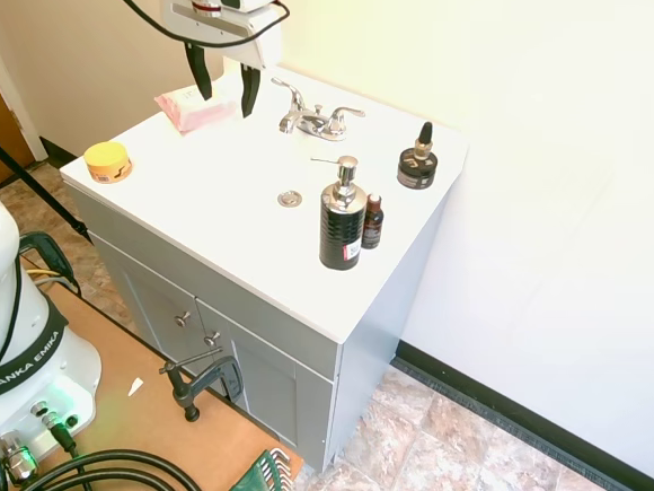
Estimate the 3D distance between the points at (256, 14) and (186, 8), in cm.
13.3
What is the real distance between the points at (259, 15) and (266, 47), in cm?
4.0
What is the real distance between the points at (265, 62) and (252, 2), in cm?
7.7
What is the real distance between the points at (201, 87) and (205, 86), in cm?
0.8
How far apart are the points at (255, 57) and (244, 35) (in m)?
0.030
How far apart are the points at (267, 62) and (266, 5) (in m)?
0.070
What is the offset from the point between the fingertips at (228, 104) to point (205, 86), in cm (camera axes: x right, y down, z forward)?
-3.5, -2.8, -0.5
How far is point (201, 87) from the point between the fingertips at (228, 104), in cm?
5.0
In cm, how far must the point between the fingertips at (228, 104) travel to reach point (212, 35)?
11.9
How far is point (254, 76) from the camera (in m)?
0.649
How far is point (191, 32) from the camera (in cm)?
64.3
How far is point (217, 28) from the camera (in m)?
0.612
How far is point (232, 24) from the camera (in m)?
0.595
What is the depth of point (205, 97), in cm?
72.4
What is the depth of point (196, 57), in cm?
67.8
